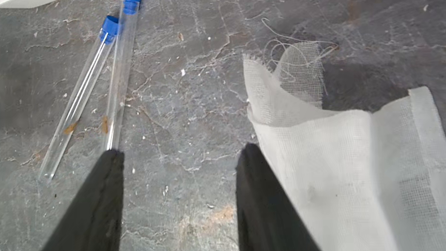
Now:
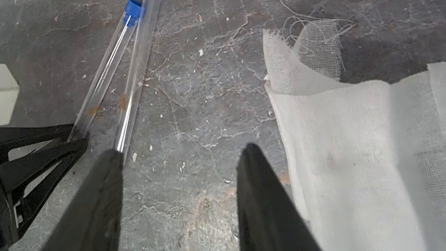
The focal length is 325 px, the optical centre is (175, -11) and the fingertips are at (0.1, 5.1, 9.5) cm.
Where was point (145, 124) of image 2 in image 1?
[127, 146]
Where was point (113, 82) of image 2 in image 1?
[93, 102]
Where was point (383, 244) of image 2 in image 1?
out of view
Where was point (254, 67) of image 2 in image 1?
[236, 88]
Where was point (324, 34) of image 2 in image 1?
[305, 57]
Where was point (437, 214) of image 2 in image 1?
[419, 245]
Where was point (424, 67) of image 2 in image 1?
[405, 92]
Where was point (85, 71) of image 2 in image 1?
[66, 90]
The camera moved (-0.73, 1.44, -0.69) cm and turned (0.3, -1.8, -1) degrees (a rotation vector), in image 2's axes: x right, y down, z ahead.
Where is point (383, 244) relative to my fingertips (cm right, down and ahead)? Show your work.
Match in image 1: out of view, so can't triangulate
Estimated depth ~ 16.7 cm
Right of the camera ~ 10.7 cm
Down from the camera ~ 12.2 cm
Offset = (right, down, depth) - fingertips = (10.7, 12.2, 16.7) - (0.1, 5.1, 9.5) = (10.6, 7.1, 7.2) cm
Between the fingers? no
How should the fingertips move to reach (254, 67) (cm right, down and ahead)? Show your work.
Match in image 1: (236, 88)
Lens distortion: small
Without the rotation = (236, 88) rotated by (-0.3, 1.8, 1) degrees = (245, 92)
Shift in y = 92 - 67 = 25 px
Pixels from centre = 92 - (-11) = 103 px
Depth = (focal length * move down - pixels from centre * move ahead) / shift = (325 * 1.44 - 103 * (-0.69)) / 25 = (468 - (-71.07)) / 25 = 539.07 / 25 = 21.6 cm
Right of the camera ~ 5.3 cm
Down from the camera ~ 4.8 cm
Offset = (right, down, depth) - fingertips = (5.3, 4.8, 21.6) - (0.1, 5.1, 9.5) = (5.2, -0.3, 12.1) cm
Between the fingers? no
